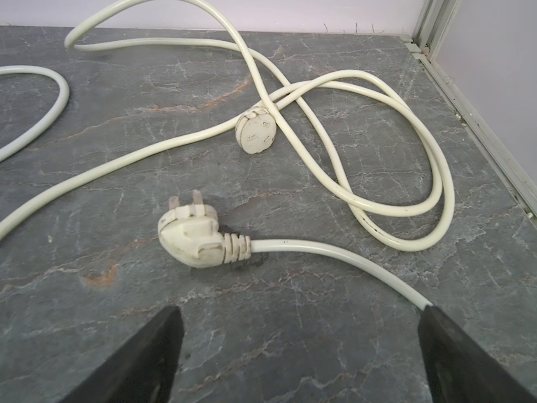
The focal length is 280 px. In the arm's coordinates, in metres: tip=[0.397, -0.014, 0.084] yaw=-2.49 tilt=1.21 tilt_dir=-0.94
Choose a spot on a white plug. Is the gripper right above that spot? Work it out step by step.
White plug: at (192, 239)
Going straight down, the gripper lands at: (289, 365)
Gap right in the picture ≈ -0.057 m
Gap up in the picture ≈ 0.052 m
Picture right, in the arm's axes = (cos(yaw), sin(yaw)) = (cos(-2.49), sin(-2.49)) = (-0.795, -0.606)
Picture up, in the arm's axes = (-sin(yaw), cos(yaw)) = (0.606, -0.795)
Move = gap right × picture right + gap up × picture up = -0.057 × (-0.795, -0.606) + 0.052 × (0.606, -0.795) = (0.077, -0.007) m
New position = tip + move = (0.397, -0.014) + (0.077, -0.007) = (0.474, -0.021) m
Distance to move = √(0.077² + (-0.007)²) = 0.077 m
Lined up (within 0.02 m)? 0.077 ≥ 0.02, so no
